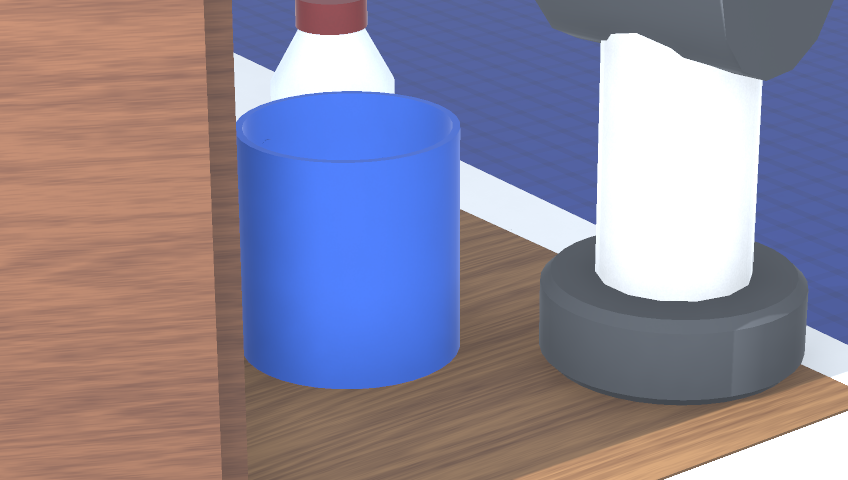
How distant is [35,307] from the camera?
0.721m

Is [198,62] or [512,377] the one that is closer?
[198,62]

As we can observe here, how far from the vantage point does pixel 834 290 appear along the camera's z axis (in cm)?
262.1

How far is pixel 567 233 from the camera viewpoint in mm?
1057

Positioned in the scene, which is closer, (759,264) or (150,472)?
(150,472)

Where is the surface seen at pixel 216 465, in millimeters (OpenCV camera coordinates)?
(-66, 72, 751)

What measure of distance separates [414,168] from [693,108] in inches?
4.17

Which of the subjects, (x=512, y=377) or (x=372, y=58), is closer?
(x=512, y=377)

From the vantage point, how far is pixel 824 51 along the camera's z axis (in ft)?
11.429

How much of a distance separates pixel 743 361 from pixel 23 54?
1.049 feet

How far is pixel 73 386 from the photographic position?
73.2cm

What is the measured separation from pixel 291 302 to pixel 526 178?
2.086 meters

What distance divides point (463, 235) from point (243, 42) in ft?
8.268

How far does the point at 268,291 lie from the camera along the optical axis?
898 millimetres

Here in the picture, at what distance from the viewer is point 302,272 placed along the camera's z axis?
88.6cm

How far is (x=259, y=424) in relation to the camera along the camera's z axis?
87.2 cm

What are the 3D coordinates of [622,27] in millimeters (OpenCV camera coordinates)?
(73, -78, 860)

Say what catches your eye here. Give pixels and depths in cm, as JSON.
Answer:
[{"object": "mug", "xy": [349, 238], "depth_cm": 87.8}]
